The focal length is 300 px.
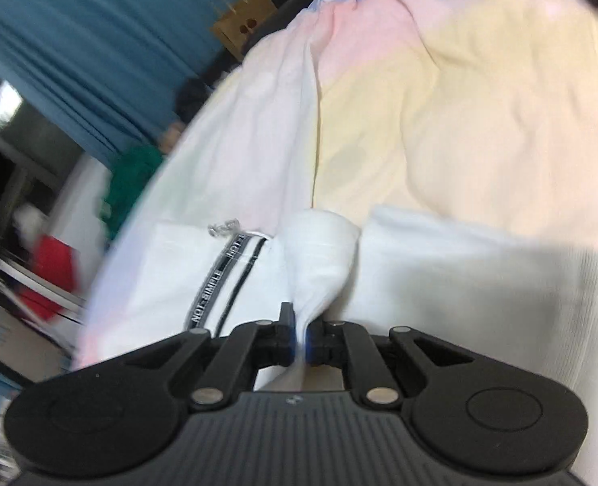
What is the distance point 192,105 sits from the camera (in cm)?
141.9

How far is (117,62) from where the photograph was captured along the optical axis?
1.248 metres

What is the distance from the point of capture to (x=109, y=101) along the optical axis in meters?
1.312

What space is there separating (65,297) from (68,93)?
112.3 cm

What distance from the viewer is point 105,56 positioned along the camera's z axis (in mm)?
1188

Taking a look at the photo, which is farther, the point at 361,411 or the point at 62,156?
the point at 62,156

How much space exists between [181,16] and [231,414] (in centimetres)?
196.8

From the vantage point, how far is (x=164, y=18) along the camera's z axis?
4.130ft

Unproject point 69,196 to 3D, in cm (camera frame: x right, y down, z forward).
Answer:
(-129.8, -26.4, 132.9)

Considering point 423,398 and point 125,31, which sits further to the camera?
point 125,31

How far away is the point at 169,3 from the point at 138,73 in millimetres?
471

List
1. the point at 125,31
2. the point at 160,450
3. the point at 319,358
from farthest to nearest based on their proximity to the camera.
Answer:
the point at 125,31, the point at 319,358, the point at 160,450

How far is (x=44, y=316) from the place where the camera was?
0.932m

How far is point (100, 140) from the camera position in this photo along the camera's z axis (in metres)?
1.360

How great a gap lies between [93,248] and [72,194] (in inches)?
13.34

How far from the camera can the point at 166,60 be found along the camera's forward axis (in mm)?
1399

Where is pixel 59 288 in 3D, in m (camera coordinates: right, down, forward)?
(-1.003, 0.192, 0.955)

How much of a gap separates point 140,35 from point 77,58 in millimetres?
387

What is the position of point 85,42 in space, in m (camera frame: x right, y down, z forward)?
(-1.182, -1.111, 1.061)

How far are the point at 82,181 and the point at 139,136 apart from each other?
1.413ft

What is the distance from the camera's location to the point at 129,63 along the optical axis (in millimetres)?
1298

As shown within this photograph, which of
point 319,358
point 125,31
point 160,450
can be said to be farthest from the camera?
point 125,31
